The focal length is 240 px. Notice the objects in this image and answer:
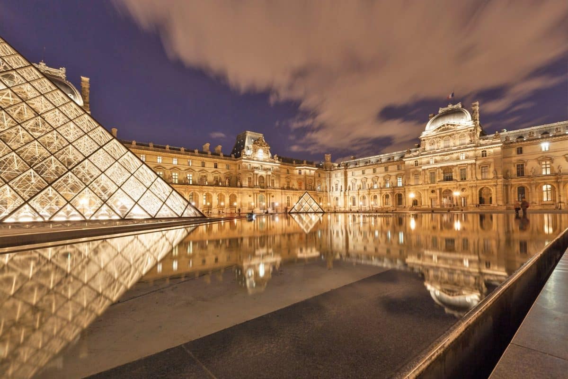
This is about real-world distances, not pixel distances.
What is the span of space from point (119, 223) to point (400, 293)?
53.8 ft

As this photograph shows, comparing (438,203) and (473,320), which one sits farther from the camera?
(438,203)

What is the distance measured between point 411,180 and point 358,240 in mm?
41887

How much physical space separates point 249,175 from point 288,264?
39623 millimetres

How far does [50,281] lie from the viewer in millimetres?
4371

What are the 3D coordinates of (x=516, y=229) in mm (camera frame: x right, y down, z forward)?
(10597, 1826, 10938)

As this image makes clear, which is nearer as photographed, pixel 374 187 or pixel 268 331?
pixel 268 331

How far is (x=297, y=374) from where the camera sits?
6.38 feet

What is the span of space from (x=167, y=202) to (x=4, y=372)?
17151 millimetres

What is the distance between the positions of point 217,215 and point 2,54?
25248 mm

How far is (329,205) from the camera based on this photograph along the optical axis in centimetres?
5750

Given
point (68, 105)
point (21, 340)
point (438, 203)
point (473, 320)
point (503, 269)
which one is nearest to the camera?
point (473, 320)

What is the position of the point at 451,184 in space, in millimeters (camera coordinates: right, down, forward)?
(27222, -883, 38875)

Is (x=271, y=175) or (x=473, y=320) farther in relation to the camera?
(x=271, y=175)

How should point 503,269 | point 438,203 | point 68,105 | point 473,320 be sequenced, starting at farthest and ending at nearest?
point 438,203, point 68,105, point 503,269, point 473,320

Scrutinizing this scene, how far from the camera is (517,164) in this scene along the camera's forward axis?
35125mm

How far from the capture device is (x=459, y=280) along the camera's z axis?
13.9ft

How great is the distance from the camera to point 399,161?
4756 centimetres

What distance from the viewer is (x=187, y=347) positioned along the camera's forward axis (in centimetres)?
230

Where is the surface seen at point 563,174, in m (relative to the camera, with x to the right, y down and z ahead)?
(36.48, -2.01, 31.33)

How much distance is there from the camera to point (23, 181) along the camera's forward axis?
20.7 metres

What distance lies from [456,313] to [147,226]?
14302 millimetres

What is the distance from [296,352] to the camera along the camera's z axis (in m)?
2.23
